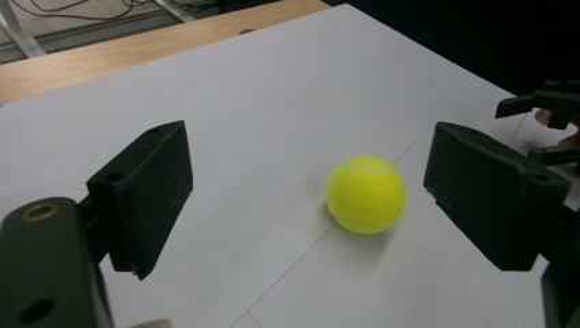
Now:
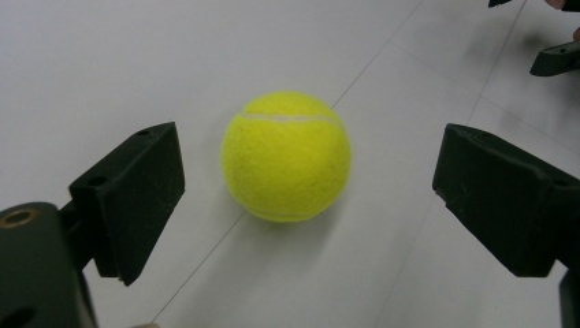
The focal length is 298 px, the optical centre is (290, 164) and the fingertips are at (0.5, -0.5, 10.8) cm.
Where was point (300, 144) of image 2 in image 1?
[382, 183]
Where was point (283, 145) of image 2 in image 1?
[373, 182]
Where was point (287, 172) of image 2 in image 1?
[374, 197]
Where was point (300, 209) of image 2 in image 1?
[377, 222]
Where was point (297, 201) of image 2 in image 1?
[377, 215]
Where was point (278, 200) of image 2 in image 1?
[366, 213]
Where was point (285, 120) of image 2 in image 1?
[373, 170]
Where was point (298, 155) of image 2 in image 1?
[381, 188]
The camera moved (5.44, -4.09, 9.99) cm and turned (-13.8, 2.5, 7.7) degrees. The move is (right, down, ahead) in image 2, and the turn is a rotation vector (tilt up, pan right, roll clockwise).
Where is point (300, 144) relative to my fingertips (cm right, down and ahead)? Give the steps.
In image 1: (382, 183)
Lens distortion: small
Without the rotation = (382, 183) rotated by (13.8, -2.5, -7.7) degrees = (366, 99)
Disparity in x = 366 - 300 = 66 px
Pixels from centre = 366 - 290 = 76 px
Depth = (focal length * move right - pixels from centre * move ahead) / disparity = (298 * 5.44 - 76 * 9.99) / 66 = (1621.12 - 759.24) / 66 = 861.88 / 66 = 13.1 cm
Right of the camera = (x - centre x) * depth / focal length = (300 - 290) * 13.1 / 298 = 0.4 cm
Down from the camera = (y - centre y) * depth / focal length = (144 - 164) * 13.1 / 298 = -0.9 cm
From the fingertips = (right, down, depth) - fingertips = (0.4, -0.9, 13.1) - (0.5, -0.5, 10.8) = (-0.1, -0.4, 2.3) cm
Would the fingertips close on that exact spot? no
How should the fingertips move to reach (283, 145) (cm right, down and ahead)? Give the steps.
In image 1: (373, 182)
Lens distortion: small
Without the rotation = (373, 182) rotated by (13.8, -2.5, -7.7) degrees = (357, 99)
Disparity in x = 357 - 283 = 74 px
Pixels from centre = 357 - 290 = 67 px
Depth = (focal length * move right - pixels from centre * move ahead) / disparity = (298 * 5.44 - 67 * 9.99) / 74 = (1621.12 - 669.33) / 74 = 951.79 / 74 = 12.9 cm
Right of the camera = (x - centre x) * depth / focal length = (283 - 290) * 12.9 / 298 = -0.3 cm
Down from the camera = (y - centre y) * depth / focal length = (145 - 164) * 12.9 / 298 = -0.8 cm
From the fingertips = (right, down, depth) - fingertips = (-0.3, -0.8, 12.9) - (0.5, -0.5, 10.8) = (-0.8, -0.3, 2.1) cm
Would the fingertips close on that exact spot? no
